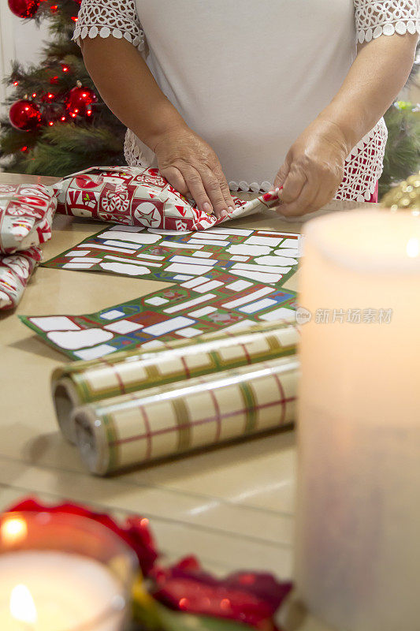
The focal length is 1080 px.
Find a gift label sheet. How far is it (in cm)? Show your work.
Position in the image: (185, 253)
Endpoints: (46, 263), (299, 253)
Span in pixels = sqrt((299 - 46)^2 + (263 - 253)^2) = 253 px
Physical span ≈ 39.6 cm
Distance from the camera = focal length * physical span / span in pixels = 1080 * 39.6 / 253 = 169.0 cm
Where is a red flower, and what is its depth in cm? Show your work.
Position in the image: (125, 531)
Endpoints: (27, 498), (155, 548)
Span in pixels = sqrt((155 - 27)^2 + (548 - 498)^2) = 137 px
Physical span ≈ 12.5 cm
Distance from the camera = focal length * physical span / span in pixels = 1080 * 12.5 / 137 = 98.5 cm
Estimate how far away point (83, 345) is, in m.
1.334
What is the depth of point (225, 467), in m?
1.136
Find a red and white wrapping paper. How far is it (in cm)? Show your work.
Position in the image: (141, 199)
Endpoints: (54, 188), (276, 204)
Span in pixels = sqrt((276 - 54)^2 + (204 - 188)^2) = 223 px
Physical span ≈ 37.9 cm
Distance from the camera = focal length * physical span / span in pixels = 1080 * 37.9 / 223 = 183.6 cm
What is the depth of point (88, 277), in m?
1.583
